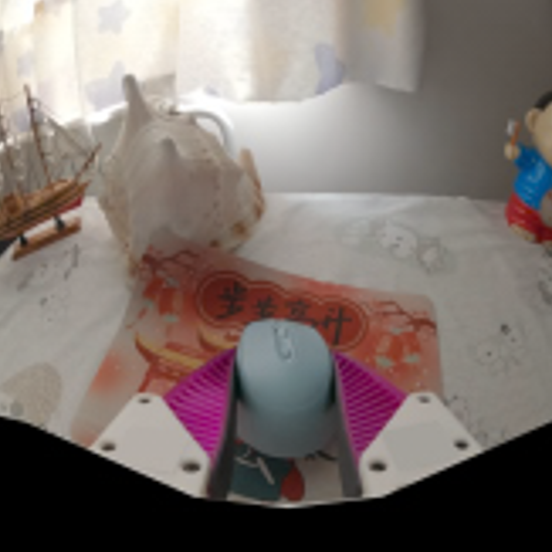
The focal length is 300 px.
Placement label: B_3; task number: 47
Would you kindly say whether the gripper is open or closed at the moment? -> Open, with its fingers apart.
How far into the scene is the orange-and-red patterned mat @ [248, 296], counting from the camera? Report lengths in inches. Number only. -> 10.1
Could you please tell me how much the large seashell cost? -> Sorry, the photo can't show its price.
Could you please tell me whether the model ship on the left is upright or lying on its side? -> It is upright.
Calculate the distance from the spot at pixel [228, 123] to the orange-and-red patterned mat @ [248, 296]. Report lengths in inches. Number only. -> 15.8
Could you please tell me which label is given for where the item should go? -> B_3
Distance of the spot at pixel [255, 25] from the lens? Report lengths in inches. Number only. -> 12.6
